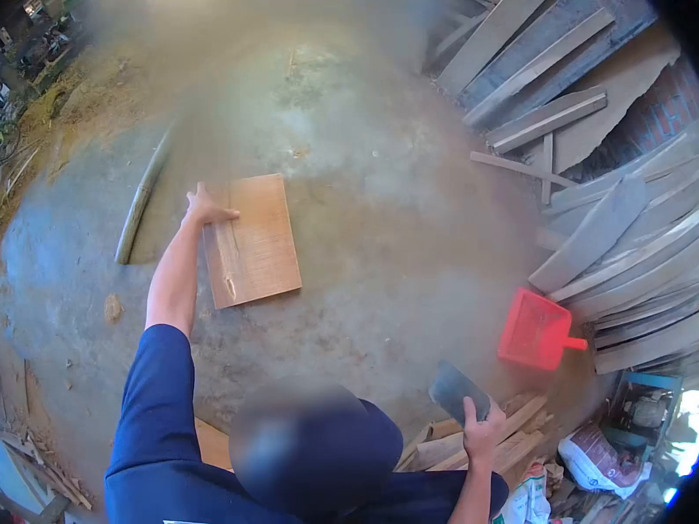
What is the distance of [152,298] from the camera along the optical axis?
0.939 ft

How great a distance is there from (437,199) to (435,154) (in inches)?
6.25

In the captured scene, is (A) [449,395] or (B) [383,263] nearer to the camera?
(A) [449,395]

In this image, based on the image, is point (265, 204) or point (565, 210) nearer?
point (265, 204)

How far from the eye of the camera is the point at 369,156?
73.4 centimetres

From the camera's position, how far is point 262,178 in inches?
24.16

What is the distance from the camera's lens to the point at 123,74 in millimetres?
515

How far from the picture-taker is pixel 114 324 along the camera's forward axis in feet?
1.66

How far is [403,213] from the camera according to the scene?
0.75m

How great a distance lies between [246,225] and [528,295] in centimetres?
94.4

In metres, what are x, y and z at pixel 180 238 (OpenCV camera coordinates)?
(-0.277, -0.041, 0.379)

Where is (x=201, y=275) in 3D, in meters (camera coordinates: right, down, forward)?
(-0.364, 0.032, 0.593)

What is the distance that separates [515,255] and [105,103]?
155.1 cm

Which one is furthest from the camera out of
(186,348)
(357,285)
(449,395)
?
(357,285)

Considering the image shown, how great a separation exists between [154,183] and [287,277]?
46.6 cm

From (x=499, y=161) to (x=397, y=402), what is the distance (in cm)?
92.4

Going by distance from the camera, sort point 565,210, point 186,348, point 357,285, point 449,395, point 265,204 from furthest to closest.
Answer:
1. point 565,210
2. point 357,285
3. point 265,204
4. point 449,395
5. point 186,348

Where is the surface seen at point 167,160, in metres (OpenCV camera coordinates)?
(-0.502, -0.288, 0.587)

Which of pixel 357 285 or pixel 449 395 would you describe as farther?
pixel 357 285

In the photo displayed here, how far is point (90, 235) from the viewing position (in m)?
0.51

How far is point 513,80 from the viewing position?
627mm

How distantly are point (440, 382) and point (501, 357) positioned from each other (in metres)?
0.52

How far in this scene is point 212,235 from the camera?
569 millimetres
